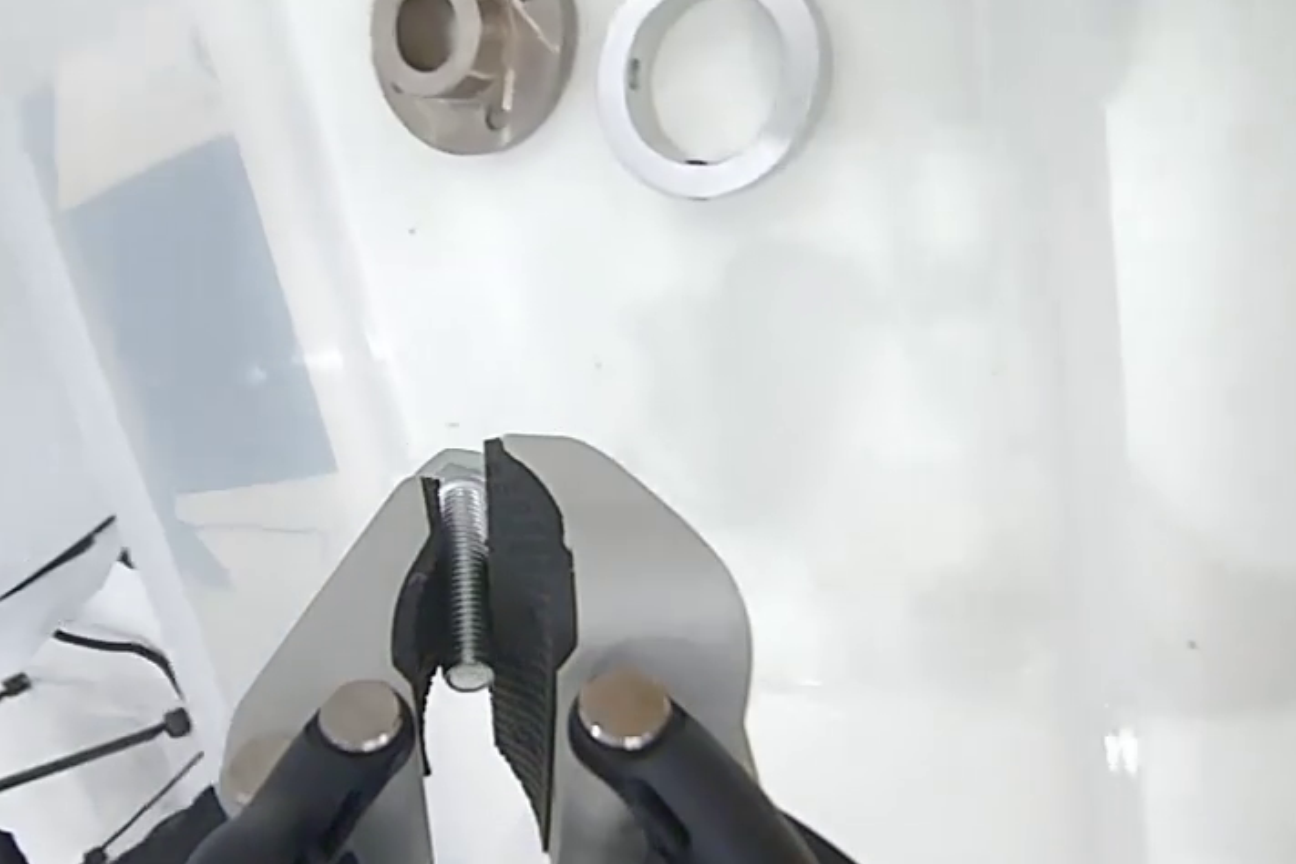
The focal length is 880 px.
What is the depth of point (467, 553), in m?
0.125
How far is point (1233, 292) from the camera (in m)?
0.162
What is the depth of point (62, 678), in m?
1.871
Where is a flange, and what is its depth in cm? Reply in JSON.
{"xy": [473, 26], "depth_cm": 19.3}
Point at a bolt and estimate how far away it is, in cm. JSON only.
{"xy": [462, 595], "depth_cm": 12.4}
